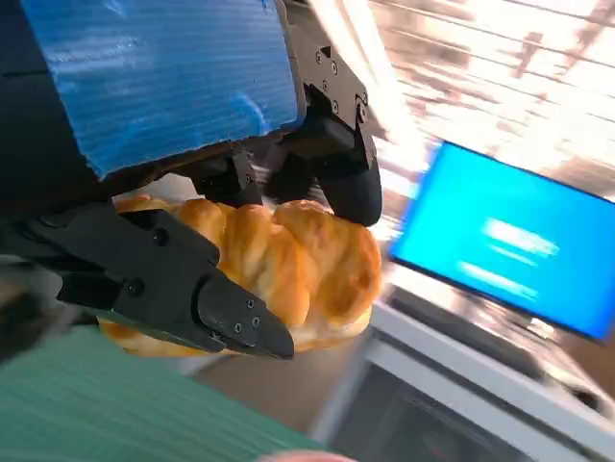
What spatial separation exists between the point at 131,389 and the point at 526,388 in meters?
0.82

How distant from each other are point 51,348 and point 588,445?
964mm

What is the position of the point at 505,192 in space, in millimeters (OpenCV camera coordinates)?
(521, -108, 977)

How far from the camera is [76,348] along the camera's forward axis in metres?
0.38

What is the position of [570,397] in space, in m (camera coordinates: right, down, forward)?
(0.602, 0.375, 0.850)

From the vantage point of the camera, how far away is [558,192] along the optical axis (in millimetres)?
947

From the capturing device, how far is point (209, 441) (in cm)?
34.3

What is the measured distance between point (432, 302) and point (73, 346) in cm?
97.2

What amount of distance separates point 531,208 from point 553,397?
449mm

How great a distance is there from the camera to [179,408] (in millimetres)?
364

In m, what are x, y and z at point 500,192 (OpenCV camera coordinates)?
(0.507, -0.108, 0.980)

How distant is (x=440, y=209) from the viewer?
1.02m

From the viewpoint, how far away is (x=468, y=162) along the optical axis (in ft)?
3.29

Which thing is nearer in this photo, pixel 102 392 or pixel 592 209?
pixel 102 392

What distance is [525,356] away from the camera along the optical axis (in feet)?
3.15

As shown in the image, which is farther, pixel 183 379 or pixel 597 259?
pixel 597 259

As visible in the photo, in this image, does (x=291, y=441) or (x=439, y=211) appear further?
(x=439, y=211)

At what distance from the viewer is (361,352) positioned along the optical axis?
1.02m

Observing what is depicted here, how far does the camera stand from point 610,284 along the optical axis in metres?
0.92

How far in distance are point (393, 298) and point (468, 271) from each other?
21.2 centimetres

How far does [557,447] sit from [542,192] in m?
0.58
